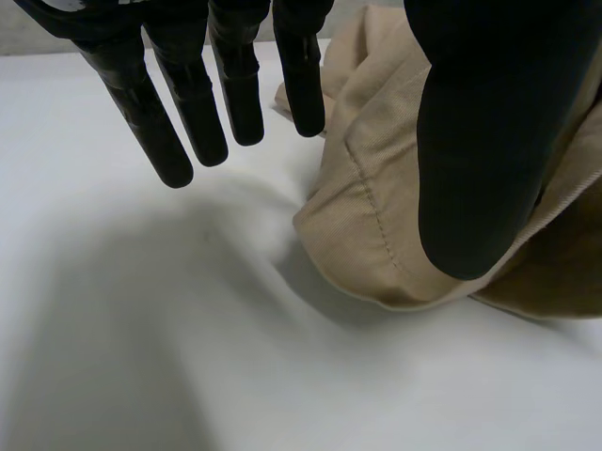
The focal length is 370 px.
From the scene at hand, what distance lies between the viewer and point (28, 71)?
434mm

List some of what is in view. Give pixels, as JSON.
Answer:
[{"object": "folded hem", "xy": [372, 235]}]

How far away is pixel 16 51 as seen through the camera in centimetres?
49.8

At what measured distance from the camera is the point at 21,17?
484 mm

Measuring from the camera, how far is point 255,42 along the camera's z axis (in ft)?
2.174
